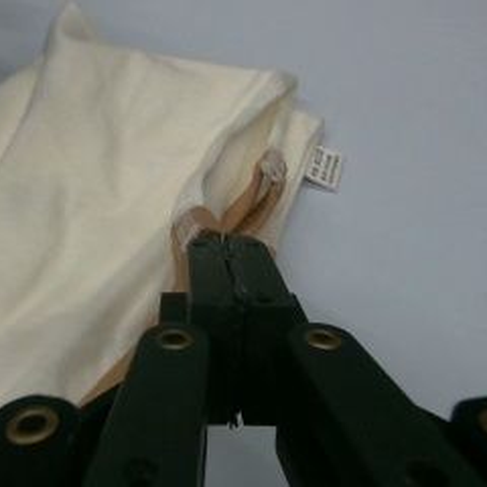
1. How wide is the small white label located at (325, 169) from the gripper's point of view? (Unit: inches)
~0.5 in
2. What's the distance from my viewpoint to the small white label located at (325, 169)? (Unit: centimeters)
~17.1 cm
